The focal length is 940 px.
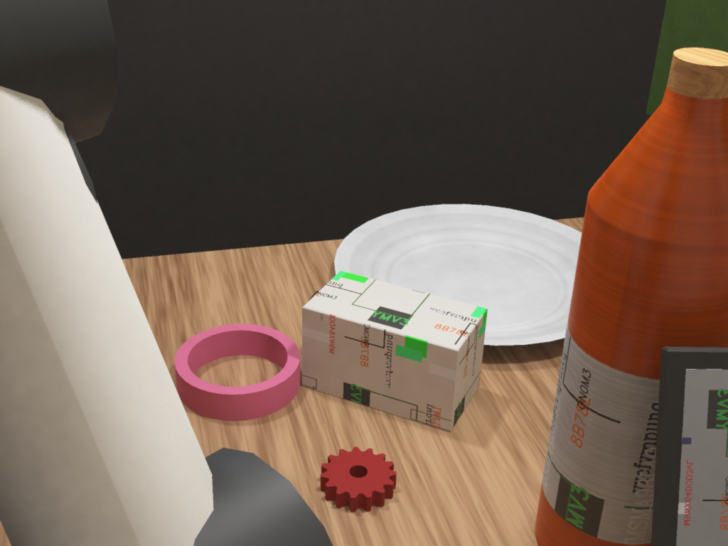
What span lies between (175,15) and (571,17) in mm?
500

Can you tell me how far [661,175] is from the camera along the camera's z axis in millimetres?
451

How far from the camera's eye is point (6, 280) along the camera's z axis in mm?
259

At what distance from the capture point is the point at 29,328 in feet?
0.853

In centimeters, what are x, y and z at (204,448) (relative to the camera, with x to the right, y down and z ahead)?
(-11.2, 12.4, 66.3)

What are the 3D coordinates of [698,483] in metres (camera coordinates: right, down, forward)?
(0.155, 0.098, 0.438)

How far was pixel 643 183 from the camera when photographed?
456mm

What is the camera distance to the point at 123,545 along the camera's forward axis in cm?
26.4

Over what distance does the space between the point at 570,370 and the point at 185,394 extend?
0.306 metres

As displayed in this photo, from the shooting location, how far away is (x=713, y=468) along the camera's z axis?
438 millimetres

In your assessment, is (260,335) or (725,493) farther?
(260,335)

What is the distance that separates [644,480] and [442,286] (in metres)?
0.371

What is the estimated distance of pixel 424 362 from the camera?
2.193 ft

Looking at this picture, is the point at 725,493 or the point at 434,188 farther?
the point at 434,188

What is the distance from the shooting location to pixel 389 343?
67.5 centimetres

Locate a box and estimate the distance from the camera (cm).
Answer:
[393,348], 67.5 cm

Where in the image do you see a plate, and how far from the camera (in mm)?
(475,264), 904 mm

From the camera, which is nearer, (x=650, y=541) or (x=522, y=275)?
(x=650, y=541)

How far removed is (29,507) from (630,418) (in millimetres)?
333
